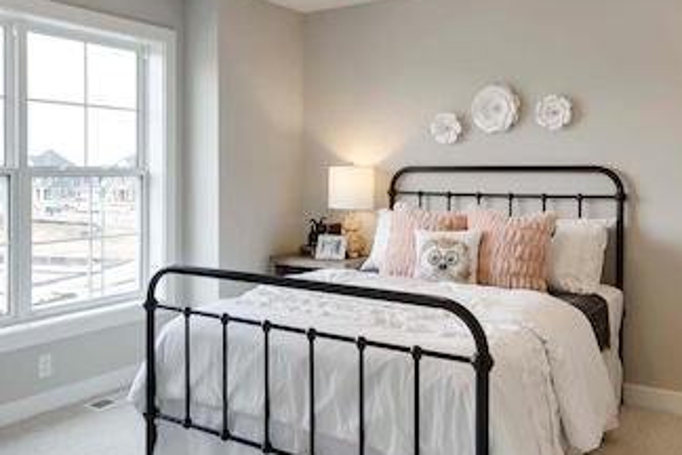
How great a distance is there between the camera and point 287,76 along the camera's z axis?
188 inches

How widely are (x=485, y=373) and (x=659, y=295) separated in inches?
87.1

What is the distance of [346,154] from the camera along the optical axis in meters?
4.76

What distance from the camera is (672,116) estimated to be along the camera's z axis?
3.64 metres

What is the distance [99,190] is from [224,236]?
2.68ft

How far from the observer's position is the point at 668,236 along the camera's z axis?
12.1 feet

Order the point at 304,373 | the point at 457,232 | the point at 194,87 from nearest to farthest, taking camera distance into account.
1. the point at 304,373
2. the point at 457,232
3. the point at 194,87

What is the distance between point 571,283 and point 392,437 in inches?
66.5

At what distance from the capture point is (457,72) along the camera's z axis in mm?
4276

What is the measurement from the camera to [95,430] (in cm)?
334

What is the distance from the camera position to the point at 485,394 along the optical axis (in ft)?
6.45

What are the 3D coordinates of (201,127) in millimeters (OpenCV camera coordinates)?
(-908, -649, 4260)

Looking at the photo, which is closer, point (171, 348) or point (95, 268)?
point (171, 348)

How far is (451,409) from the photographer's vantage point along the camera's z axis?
2.09m

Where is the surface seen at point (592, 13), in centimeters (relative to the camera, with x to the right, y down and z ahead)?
(141, -121, 381)

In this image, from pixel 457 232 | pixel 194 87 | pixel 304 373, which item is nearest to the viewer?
pixel 304 373

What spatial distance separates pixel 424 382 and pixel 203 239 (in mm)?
2479

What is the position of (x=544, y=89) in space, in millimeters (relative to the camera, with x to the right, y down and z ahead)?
(1188, -818, 3991)

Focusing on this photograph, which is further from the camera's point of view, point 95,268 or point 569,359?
point 95,268

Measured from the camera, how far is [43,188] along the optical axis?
363 cm

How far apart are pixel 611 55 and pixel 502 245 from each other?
1289mm

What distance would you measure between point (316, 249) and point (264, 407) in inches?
85.0

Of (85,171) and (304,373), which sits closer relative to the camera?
(304,373)
